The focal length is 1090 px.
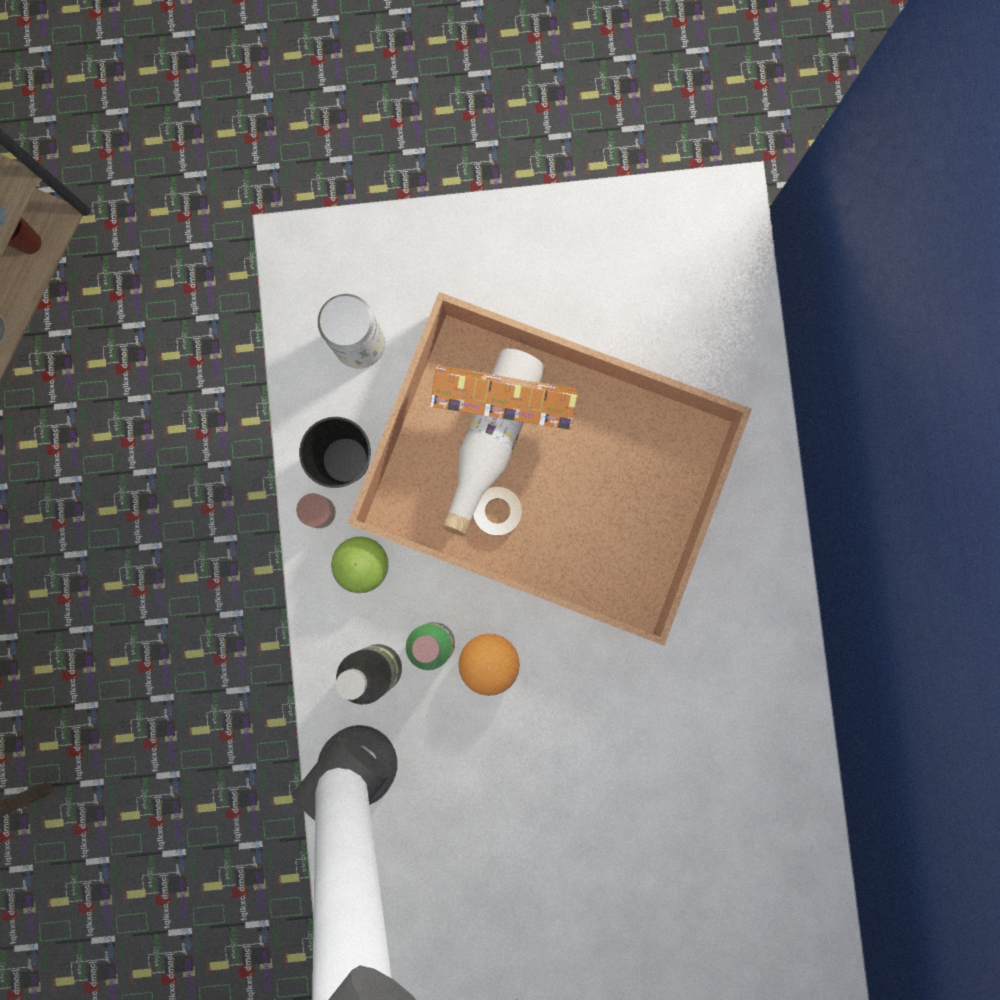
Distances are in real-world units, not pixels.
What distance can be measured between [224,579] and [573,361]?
114.6cm

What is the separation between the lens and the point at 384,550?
1330 mm

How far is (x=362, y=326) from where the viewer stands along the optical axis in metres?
1.262

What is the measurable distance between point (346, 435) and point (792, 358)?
66.2cm

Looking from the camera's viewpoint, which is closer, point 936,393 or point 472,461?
point 936,393

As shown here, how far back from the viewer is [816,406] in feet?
4.855

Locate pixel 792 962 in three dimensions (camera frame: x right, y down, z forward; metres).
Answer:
(0.353, 0.559, 1.317)

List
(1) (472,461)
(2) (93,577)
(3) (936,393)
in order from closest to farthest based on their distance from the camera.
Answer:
(3) (936,393) → (1) (472,461) → (2) (93,577)

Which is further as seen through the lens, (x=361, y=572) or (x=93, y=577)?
(x=93, y=577)

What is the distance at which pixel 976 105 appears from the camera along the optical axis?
0.928 m

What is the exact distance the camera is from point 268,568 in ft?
7.364

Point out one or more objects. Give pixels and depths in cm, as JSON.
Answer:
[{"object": "bottle", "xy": [488, 445], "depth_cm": 128.6}]

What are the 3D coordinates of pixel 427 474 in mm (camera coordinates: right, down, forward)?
(-91, -32, 1367)

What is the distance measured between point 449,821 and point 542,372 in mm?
562

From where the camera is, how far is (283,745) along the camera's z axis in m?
2.215

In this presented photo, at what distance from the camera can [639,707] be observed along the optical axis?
134.4 cm

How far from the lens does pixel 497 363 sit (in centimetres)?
132.9

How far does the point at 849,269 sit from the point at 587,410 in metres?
0.353
